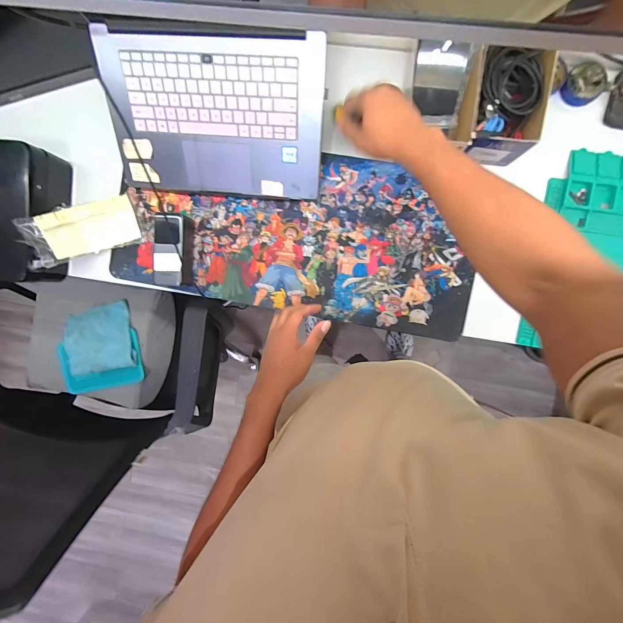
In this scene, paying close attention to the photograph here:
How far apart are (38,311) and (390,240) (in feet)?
2.91

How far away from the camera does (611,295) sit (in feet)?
0.76

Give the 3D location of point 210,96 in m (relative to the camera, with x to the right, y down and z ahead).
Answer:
(-0.158, -0.338, 0.491)

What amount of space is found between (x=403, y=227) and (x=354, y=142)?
181 millimetres

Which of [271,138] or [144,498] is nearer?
[271,138]

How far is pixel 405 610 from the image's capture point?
13.2 cm

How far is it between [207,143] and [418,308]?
46.9 cm

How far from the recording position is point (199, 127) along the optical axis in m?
0.52

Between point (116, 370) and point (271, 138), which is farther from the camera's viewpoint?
point (116, 370)

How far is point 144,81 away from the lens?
489mm

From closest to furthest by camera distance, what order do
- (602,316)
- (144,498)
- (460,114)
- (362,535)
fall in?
1. (362,535)
2. (602,316)
3. (460,114)
4. (144,498)

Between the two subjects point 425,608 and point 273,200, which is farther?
point 273,200

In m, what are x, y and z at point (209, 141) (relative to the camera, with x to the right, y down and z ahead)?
(-0.173, -0.286, 0.527)

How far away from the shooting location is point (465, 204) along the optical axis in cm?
33.4

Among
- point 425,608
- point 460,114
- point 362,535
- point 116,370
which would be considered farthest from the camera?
point 116,370

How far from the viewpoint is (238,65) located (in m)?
0.47

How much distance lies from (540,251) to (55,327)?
1.04 m

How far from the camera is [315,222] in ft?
1.90

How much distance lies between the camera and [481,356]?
123.4 centimetres

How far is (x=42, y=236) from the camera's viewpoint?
0.54 m

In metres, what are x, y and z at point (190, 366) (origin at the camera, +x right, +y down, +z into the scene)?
(-0.263, 0.120, 0.682)

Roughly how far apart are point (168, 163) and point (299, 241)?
0.27 m

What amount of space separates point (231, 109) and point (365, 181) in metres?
0.25
